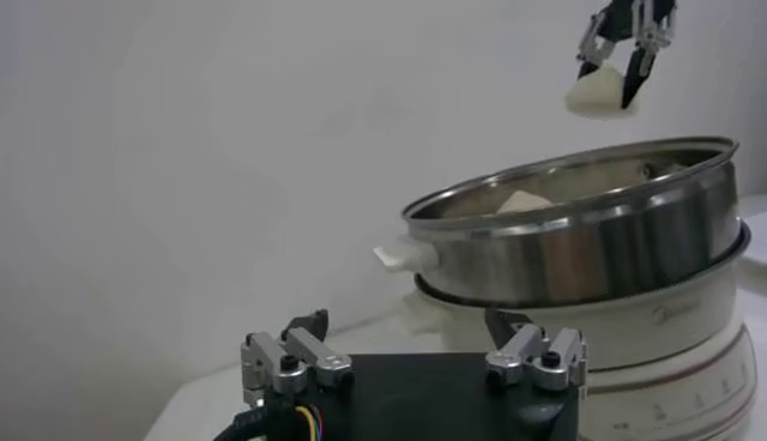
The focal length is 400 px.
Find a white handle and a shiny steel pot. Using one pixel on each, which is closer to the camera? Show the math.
White handle: pixel (409, 254), depth ≈ 34.3 cm
Shiny steel pot: pixel (638, 227), depth ≈ 25.5 cm
Depths: 25.5 < 34.3
Closer: shiny steel pot
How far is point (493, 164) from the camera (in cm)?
72.1
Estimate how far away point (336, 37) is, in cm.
64.2
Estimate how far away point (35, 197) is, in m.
0.588
